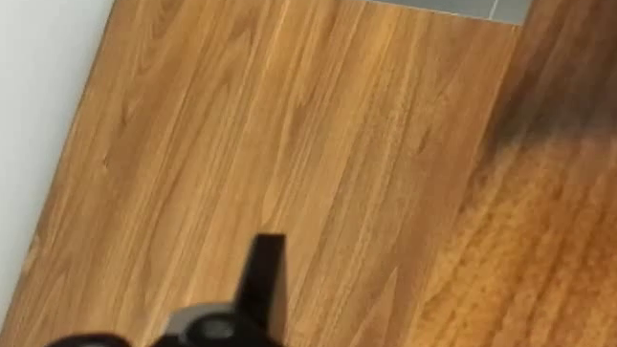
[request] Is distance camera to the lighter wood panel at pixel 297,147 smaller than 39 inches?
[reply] Yes
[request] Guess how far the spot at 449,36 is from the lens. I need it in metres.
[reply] 0.51 metres
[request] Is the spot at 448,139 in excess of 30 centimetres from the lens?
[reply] Yes
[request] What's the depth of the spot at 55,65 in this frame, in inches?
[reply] 31 inches
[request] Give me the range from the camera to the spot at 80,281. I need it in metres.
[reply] 0.74 metres
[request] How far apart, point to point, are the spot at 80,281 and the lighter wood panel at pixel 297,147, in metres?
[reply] 0.31 metres
